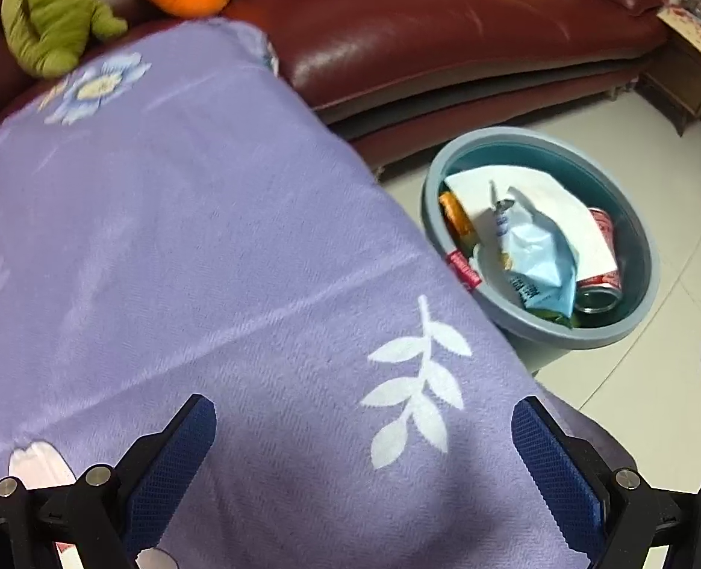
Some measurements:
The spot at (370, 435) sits 14.1cm from the camera.
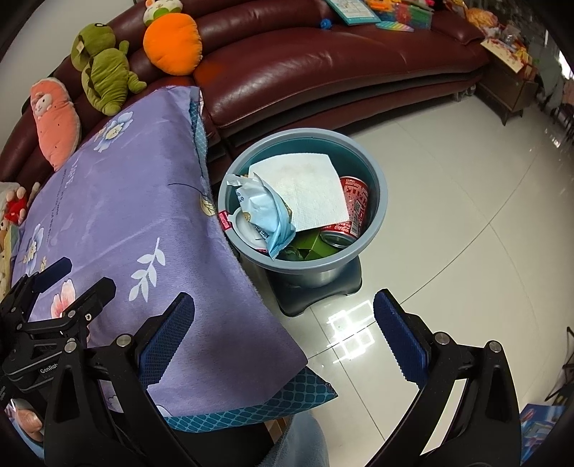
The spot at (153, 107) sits 38.1cm from the camera.
